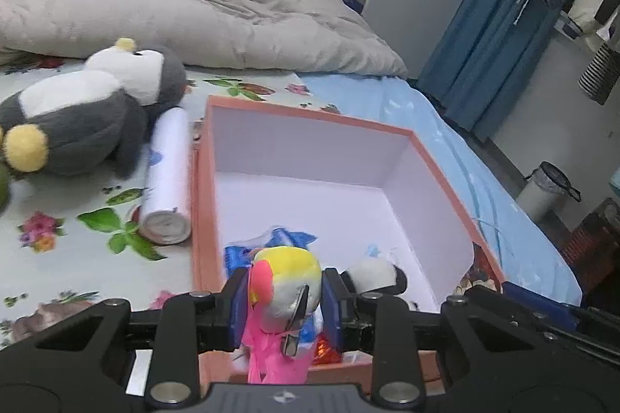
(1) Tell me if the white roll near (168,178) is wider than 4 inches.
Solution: No
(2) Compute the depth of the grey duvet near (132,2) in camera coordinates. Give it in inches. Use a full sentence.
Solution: The grey duvet near (132,2) appears at a camera distance of 25 inches.
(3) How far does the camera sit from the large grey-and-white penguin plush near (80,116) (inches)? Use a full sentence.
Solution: The estimated depth of the large grey-and-white penguin plush near (80,116) from the camera is 15 inches.
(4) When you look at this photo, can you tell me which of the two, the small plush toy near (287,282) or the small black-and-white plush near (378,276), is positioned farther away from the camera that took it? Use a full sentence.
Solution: Between the small plush toy near (287,282) and the small black-and-white plush near (378,276), the more distant from the lens is the small black-and-white plush.
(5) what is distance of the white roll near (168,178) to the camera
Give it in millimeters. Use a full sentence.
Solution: Measured from the camera, the white roll near (168,178) is 427 millimeters away.
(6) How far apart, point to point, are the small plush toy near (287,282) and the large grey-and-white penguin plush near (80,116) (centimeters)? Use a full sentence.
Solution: Going straight from the small plush toy near (287,282) to the large grey-and-white penguin plush near (80,116) covers 34 centimeters.
